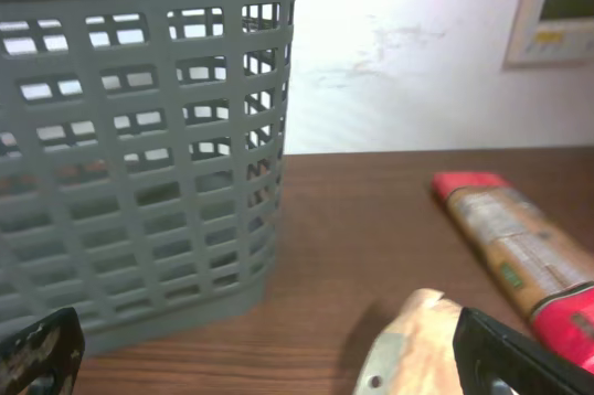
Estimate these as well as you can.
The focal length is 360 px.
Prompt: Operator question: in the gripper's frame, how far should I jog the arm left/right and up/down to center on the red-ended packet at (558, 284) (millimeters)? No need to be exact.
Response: right: 230, down: 113

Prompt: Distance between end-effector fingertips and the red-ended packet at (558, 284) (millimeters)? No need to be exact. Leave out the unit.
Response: 302

